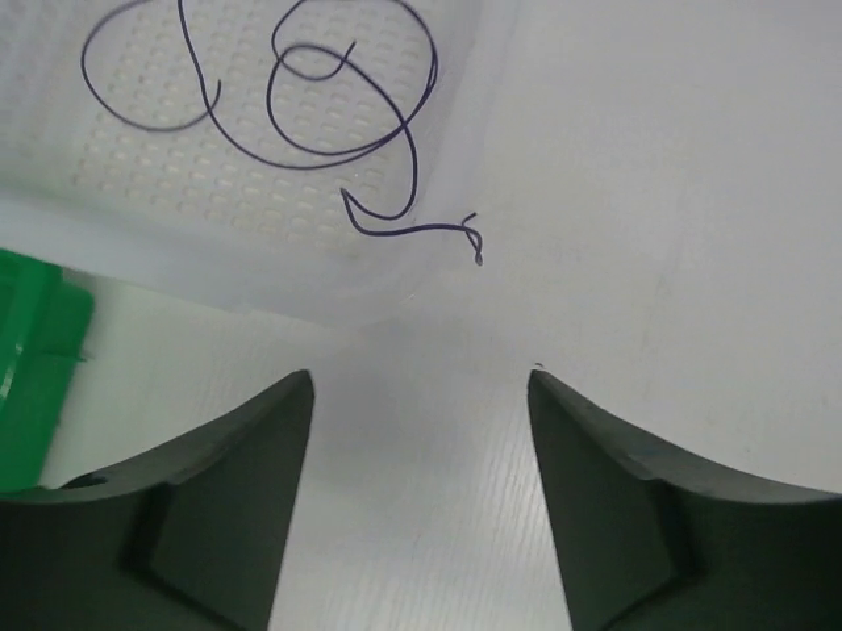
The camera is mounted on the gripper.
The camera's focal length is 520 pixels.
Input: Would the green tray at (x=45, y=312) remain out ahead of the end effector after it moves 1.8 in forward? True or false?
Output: true
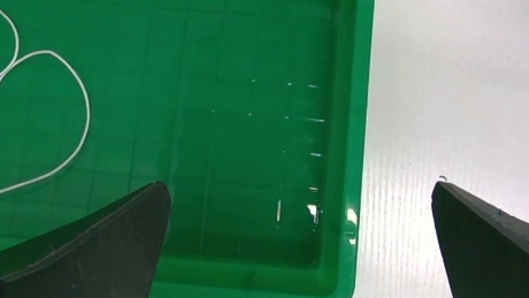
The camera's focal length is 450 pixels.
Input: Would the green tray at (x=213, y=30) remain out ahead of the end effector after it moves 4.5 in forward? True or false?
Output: true
